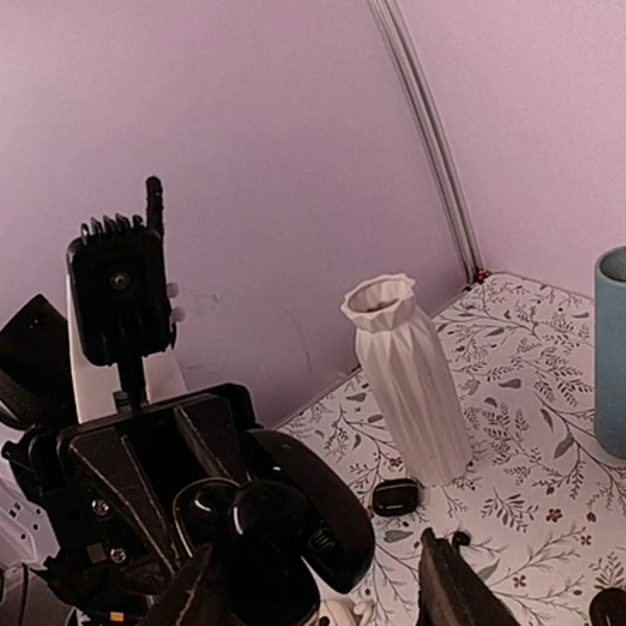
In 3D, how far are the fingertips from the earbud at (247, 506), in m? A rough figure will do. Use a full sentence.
The earbud at (247, 506) is located 0.02 m from the end effector's fingertips.
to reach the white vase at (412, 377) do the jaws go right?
Yes
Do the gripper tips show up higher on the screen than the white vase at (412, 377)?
No.
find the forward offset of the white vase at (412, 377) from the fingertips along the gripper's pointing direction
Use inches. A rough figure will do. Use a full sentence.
For the fingertips to be even with the white vase at (412, 377), the arm must advance 12 in.
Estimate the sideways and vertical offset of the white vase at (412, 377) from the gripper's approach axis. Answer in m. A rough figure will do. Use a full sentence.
To center the white vase at (412, 377) on the tool axis, the gripper moves 0.09 m to the right and 0.15 m down.
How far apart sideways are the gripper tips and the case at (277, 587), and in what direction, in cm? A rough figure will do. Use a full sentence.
Measured sideways from the fingers, the position of the case at (277, 587) is 1 cm to the left.
